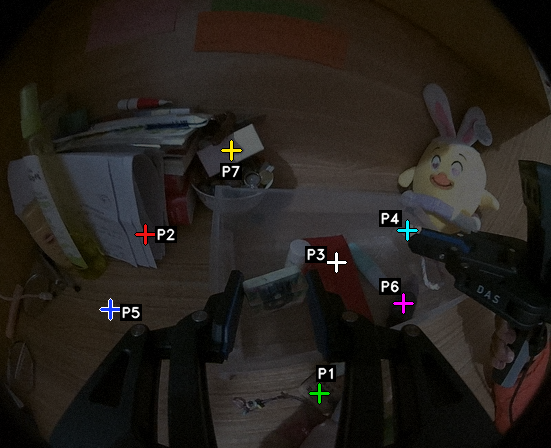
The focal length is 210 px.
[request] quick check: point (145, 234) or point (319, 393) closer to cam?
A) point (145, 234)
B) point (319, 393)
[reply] B
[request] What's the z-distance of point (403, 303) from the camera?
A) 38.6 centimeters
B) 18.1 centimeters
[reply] B
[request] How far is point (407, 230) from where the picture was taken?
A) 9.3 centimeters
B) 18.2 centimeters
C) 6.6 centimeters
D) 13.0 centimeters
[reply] B
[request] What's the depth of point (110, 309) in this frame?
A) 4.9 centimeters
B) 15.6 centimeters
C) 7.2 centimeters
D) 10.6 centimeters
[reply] B
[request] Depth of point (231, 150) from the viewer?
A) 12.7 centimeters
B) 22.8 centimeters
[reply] B
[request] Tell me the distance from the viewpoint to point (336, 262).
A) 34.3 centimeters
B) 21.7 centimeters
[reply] B
